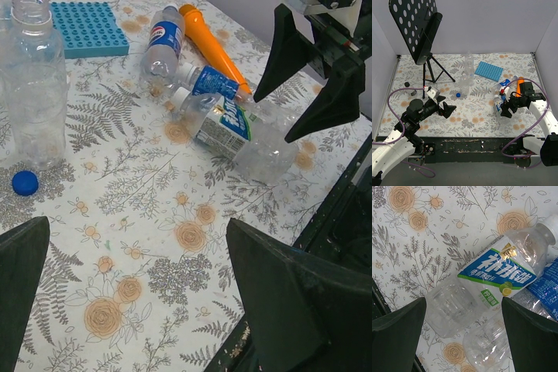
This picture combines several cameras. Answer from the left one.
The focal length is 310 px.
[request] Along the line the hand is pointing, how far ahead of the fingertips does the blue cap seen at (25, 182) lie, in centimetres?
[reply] 15.8 cm.
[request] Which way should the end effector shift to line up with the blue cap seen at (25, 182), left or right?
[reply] Left.
